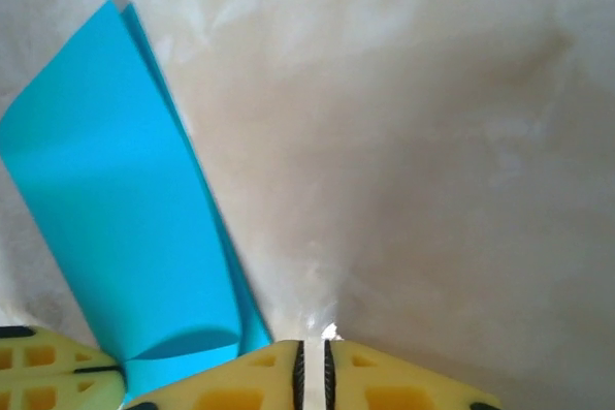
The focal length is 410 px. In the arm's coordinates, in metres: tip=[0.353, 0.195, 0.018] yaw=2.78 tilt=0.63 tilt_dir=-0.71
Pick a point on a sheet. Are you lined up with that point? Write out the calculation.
Sheet: at (117, 213)
Spot straight below the gripper: (333, 344)
Gap right in the image ≈ -0.084 m
Gap up in the image ≈ 0.022 m
Image right, in the arm's axes = (cos(yaw), sin(yaw)) = (cos(2.78), sin(2.78)) = (-0.935, 0.354)
Image up, in the arm's axes = (-sin(yaw), cos(yaw)) = (-0.354, -0.935)
Move = gap right × image right + gap up × image up = -0.084 × (-0.935, 0.354) + 0.022 × (-0.354, -0.935) = (0.071, -0.050) m
Goal = tip + move = (0.353, 0.195) + (0.071, -0.050) = (0.424, 0.145) m
Distance to move = √(0.071² + (-0.050)²) = 0.087 m
Lined up (within 0.02 m)? 0.087 ≥ 0.02, so no
